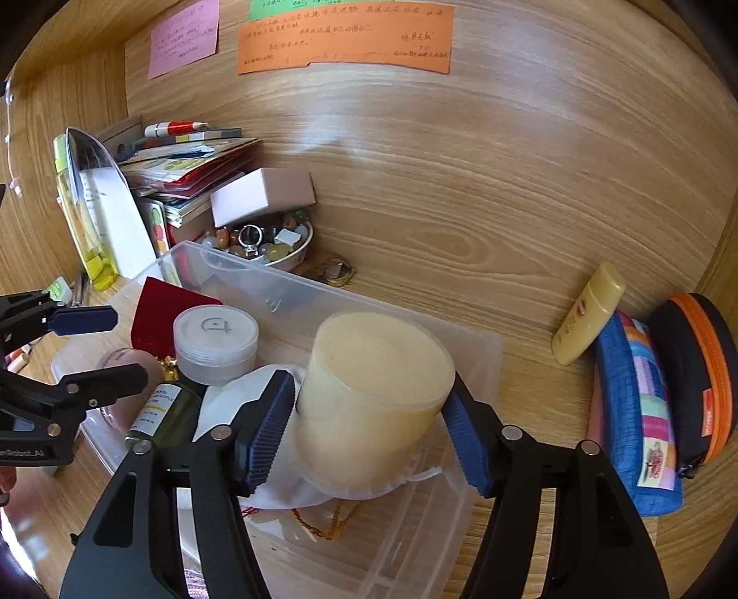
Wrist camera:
The 3D distance between the cream jar at (374, 392) and the spot at pixel (322, 140) comes to 0.234 m.
Comparing how far the spot at pixel (414, 530) and the cream jar at (374, 392) are from the camera, the nearer is the cream jar at (374, 392).
The spot at pixel (529, 427) and the spot at pixel (531, 315) sit about 0.125 m from each other.
From where the picture was taken, the spot at pixel (531, 315) is about 0.261 m away.
The range from the camera to the spot at pixel (322, 140) is 0.229 m.
